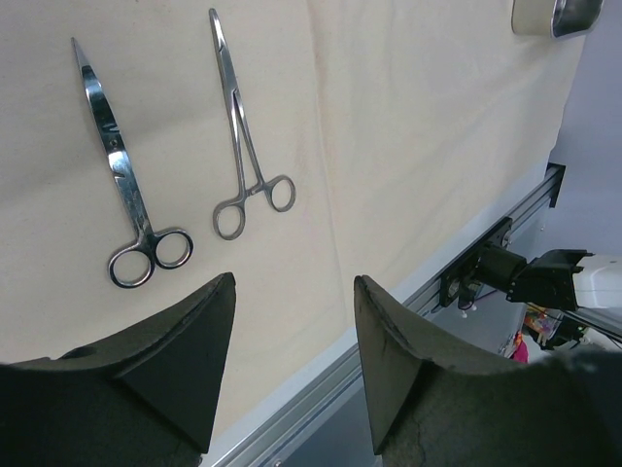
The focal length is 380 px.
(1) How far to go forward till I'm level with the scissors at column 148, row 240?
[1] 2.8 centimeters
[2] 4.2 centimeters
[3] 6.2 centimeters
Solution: 3
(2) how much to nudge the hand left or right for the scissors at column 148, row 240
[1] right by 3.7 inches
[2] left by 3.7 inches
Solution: 2
